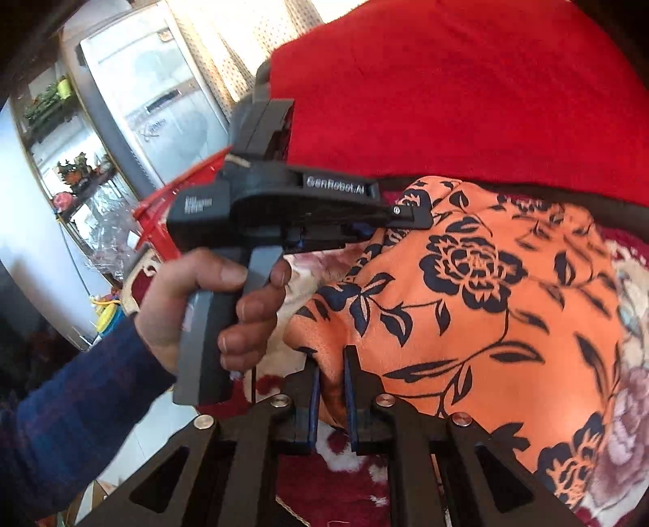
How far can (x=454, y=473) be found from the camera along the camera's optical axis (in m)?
0.048

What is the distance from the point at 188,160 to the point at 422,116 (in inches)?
41.42

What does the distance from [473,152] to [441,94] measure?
12.4 centimetres

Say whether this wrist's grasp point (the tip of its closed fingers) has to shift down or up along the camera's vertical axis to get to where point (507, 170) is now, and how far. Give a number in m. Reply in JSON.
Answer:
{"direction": "up", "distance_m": 0.212}

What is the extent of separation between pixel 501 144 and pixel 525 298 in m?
0.303

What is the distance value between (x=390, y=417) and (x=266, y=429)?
0.039 m

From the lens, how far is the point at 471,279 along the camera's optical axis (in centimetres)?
16.1

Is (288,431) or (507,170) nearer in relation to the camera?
(288,431)

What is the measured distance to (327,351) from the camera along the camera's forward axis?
109 millimetres

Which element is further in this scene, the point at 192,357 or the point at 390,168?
the point at 390,168

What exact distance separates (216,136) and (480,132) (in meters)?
1.120

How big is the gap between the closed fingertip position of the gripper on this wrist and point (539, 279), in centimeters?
16.8

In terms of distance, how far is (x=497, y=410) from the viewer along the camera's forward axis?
115mm

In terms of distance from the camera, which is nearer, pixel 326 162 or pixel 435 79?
pixel 435 79

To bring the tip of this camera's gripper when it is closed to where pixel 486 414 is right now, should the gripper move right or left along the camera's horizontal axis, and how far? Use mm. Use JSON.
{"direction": "right", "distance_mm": 96}

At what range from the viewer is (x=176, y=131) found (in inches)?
33.26

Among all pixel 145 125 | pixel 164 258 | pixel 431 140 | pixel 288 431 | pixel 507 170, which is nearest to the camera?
pixel 288 431

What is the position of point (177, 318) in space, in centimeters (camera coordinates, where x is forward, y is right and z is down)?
(13.4, -9.5, 2.4)

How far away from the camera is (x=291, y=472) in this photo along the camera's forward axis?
195 millimetres

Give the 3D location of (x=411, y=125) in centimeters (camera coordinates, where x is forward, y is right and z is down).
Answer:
(37.6, 15.1, -28.3)

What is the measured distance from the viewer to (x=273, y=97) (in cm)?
56.6

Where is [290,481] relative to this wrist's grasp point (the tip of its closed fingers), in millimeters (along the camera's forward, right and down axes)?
(59, -40, 164)

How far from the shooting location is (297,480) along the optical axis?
0.613 ft

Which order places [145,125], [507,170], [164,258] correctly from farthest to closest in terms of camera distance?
1. [145,125]
2. [164,258]
3. [507,170]

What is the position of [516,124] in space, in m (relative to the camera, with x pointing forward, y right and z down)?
(0.256, 0.298, -0.248)

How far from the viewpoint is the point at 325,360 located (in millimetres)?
108

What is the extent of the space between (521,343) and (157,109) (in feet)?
4.455
